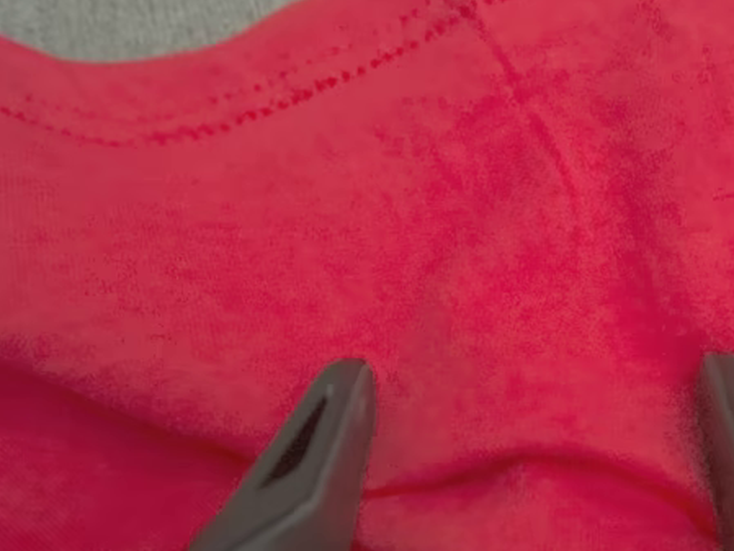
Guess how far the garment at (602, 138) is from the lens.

about 11.3 cm

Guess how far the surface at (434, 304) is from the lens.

about 11.0 cm

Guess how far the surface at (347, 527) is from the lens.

about 9.2 cm

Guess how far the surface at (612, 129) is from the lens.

about 11.3 cm

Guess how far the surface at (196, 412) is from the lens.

about 11.0 cm

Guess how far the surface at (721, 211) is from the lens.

about 10.4 cm

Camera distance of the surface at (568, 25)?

about 11.9 cm

